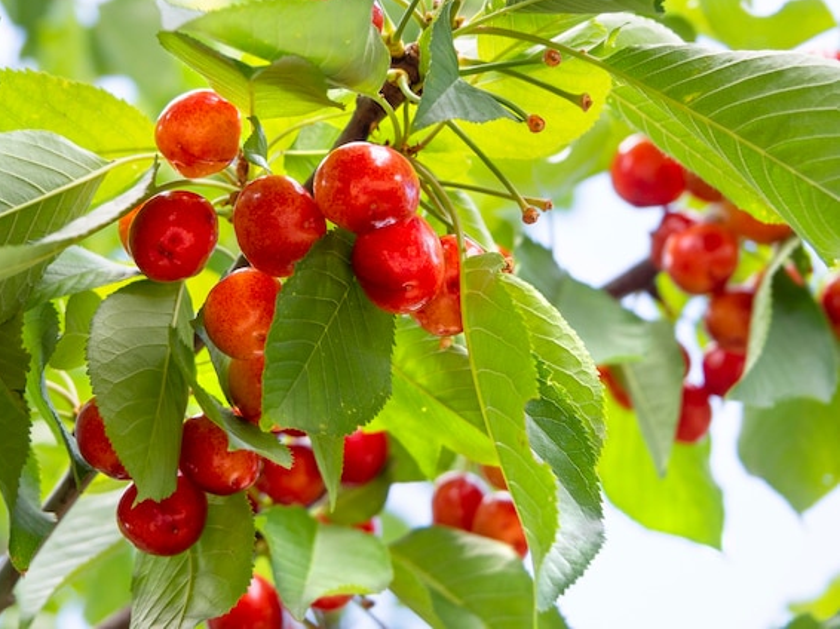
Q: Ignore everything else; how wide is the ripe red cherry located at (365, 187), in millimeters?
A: Close to 21 millimetres.
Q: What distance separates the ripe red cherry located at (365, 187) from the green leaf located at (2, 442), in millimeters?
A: Approximately 100 millimetres.
